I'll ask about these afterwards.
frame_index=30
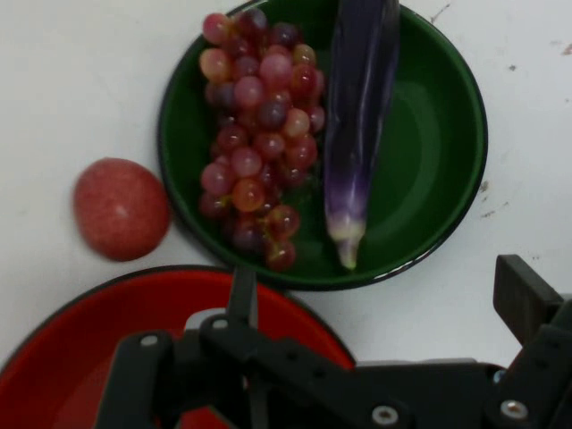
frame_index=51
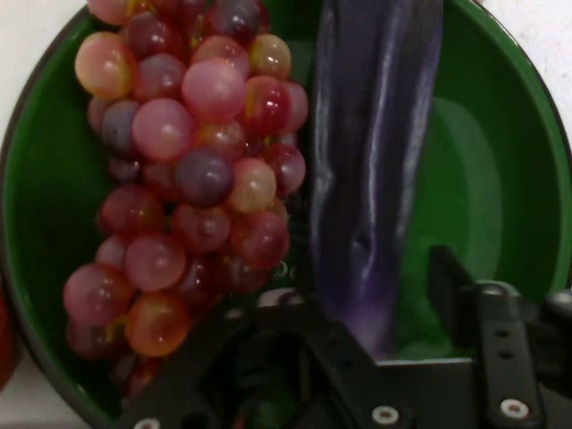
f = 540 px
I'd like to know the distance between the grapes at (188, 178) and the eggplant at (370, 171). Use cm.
6.3

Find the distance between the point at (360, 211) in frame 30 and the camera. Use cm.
34.3

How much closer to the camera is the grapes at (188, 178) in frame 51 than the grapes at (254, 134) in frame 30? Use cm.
17.5

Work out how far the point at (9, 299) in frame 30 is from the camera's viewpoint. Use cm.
36.0

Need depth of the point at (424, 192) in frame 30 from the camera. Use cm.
37.2

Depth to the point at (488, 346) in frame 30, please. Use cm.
34.5

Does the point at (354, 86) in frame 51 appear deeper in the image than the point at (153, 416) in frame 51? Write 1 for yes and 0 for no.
1

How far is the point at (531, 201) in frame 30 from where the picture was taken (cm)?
37.6

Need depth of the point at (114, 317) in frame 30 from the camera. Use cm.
33.4

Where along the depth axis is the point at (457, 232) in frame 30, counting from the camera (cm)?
36.9

